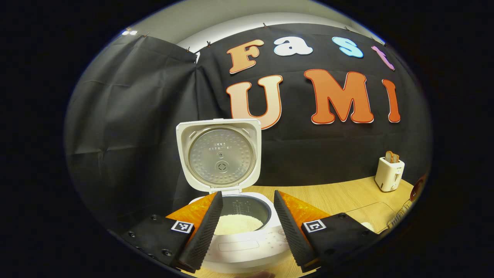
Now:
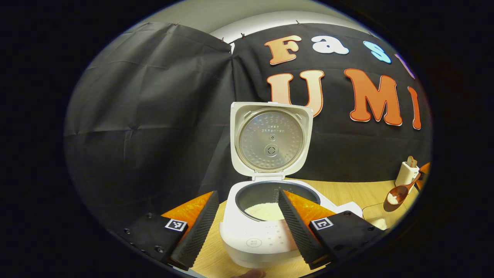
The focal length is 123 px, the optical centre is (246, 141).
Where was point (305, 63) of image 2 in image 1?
[264, 69]
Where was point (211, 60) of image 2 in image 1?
[173, 72]
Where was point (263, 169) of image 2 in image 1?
[219, 184]
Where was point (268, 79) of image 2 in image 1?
[228, 90]
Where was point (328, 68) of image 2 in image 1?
[288, 71]
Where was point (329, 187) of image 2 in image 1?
[299, 191]
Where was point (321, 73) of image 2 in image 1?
[279, 78]
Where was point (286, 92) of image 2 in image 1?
[245, 102]
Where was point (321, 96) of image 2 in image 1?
[279, 102]
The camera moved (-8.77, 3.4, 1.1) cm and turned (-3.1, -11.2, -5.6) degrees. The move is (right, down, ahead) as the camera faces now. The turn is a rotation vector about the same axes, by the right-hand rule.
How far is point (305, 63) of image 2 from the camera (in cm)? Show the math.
Same point in image 1: (264, 69)
Lens distortion: too large to triangulate
Depth ~ 54.1 cm
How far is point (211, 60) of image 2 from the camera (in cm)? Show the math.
Same point in image 1: (173, 72)
Lens distortion: too large to triangulate
Depth ~ 78.2 cm
